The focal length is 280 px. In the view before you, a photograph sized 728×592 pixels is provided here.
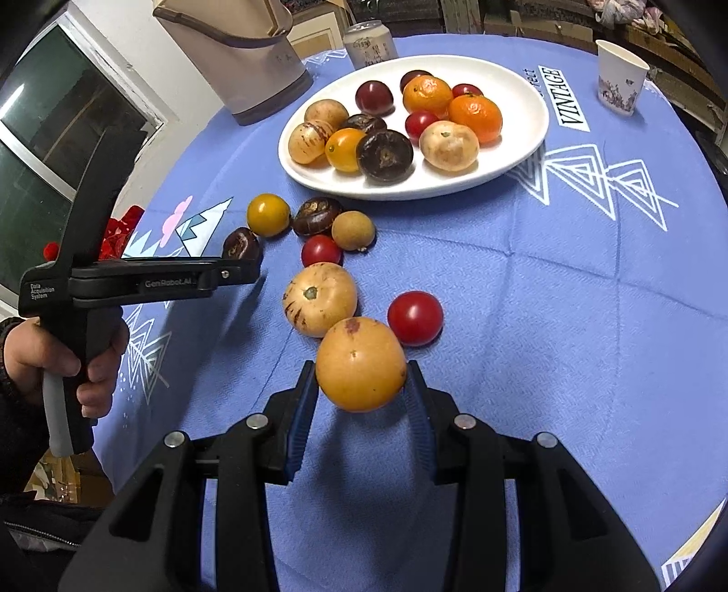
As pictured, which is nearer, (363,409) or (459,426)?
(459,426)

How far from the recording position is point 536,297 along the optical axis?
0.470 ft

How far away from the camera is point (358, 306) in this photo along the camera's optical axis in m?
0.181

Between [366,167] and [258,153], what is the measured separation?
21.0 cm

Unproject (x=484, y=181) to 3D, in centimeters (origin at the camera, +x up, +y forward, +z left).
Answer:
(7.7, 15.8, -8.2)

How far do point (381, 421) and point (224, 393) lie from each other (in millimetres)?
126

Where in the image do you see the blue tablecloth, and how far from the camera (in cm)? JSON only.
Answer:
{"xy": [569, 319], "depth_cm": 13.1}

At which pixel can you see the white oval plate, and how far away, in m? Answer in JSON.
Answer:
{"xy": [523, 150], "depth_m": 0.142}

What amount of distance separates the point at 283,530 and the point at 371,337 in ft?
0.504

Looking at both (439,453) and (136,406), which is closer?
(439,453)

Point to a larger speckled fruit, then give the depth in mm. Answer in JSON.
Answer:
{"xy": [320, 301], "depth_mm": 158}

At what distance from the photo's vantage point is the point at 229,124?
0.414m

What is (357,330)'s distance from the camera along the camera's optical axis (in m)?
0.110

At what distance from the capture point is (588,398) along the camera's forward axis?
111 millimetres

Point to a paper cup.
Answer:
(621, 78)

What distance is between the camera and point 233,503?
0.044 meters

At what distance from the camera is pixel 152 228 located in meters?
0.354

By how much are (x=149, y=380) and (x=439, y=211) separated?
1.063 feet

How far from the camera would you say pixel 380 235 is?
194 mm

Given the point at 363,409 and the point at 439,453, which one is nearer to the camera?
the point at 439,453

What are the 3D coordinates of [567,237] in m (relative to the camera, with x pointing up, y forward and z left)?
(0.042, 0.148, -0.140)
